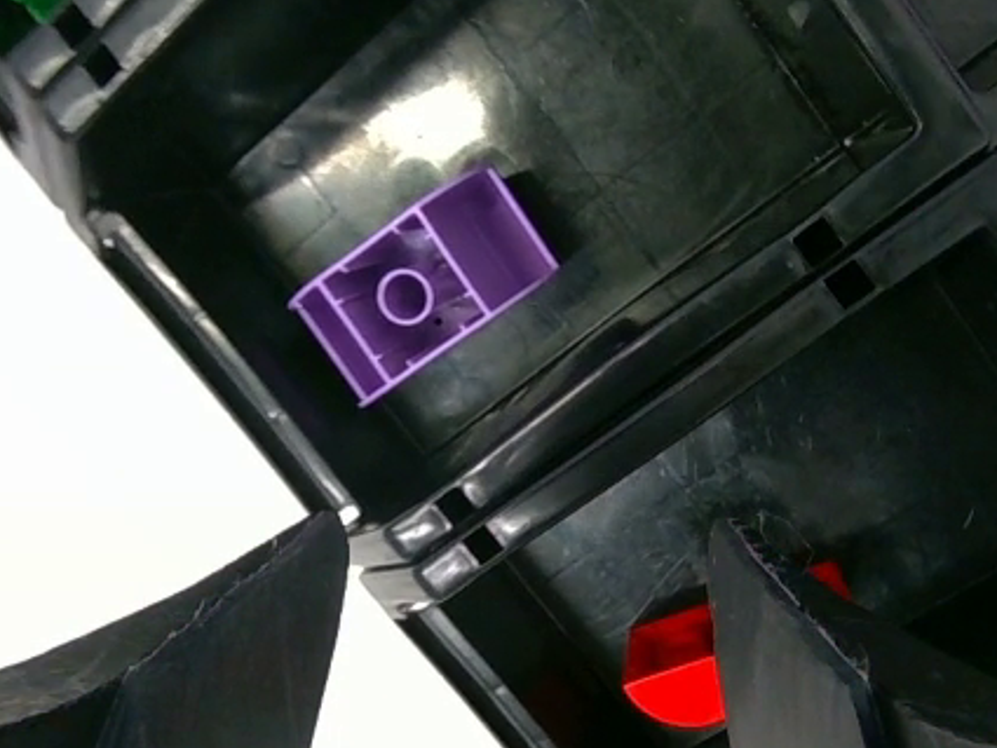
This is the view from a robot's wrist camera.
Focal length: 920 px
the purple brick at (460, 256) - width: 3.2 cm
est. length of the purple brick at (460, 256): 6.0 cm
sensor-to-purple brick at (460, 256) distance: 21.5 cm
